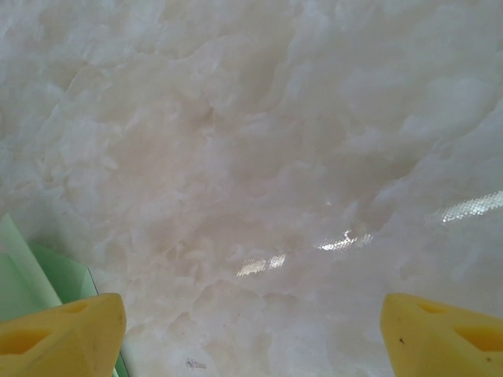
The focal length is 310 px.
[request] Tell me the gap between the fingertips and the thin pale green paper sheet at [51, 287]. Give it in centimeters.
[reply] Around 19.5 centimetres
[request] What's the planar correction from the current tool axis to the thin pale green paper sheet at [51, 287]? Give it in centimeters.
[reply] 14.4 centimetres to the left; 8.5 centimetres down
